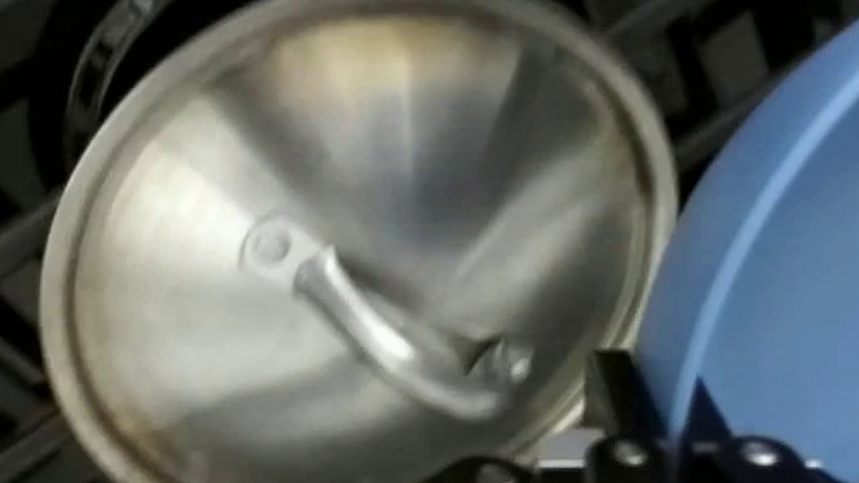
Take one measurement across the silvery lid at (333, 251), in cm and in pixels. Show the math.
True span ≈ 18.3 cm
Opposite edges: (51, 383), (650, 103)
Span in pixels = √((650 − 51)² + (383 − 103)²) = 661 px
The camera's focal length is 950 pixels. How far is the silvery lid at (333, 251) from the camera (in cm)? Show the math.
Depth = focal length × true span / span in pixels = 950 × 18.3 / 661 = 26.3 cm
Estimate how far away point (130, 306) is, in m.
0.258
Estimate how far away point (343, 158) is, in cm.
25.6
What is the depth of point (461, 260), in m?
0.279
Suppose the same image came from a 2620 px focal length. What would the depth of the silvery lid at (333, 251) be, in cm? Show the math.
Depth = focal length × true span / span in pixels = 2620 × 18.3 / 661 = 72.5 cm
